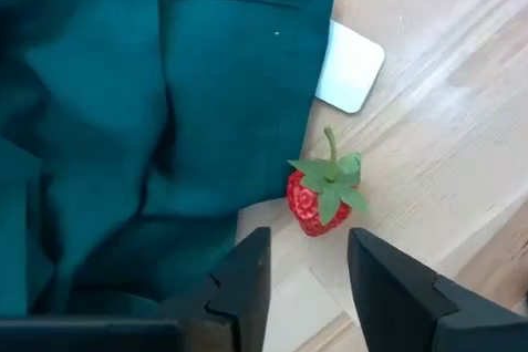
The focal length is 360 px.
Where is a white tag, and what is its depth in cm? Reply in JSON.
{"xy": [353, 54], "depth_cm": 17.3}
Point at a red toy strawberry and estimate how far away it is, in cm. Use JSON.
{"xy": [323, 196], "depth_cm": 15.1}
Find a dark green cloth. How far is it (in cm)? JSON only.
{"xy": [120, 90], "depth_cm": 16.2}
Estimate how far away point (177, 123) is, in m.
0.166
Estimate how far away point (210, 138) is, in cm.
16.7
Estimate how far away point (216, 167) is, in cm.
16.8
